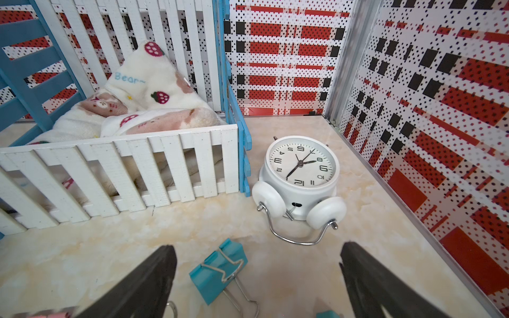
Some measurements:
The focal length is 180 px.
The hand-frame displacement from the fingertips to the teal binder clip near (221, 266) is 3 cm to the left, 8 cm down and 5 cm forward.
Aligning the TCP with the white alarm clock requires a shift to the right.
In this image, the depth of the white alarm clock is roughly 21 cm.
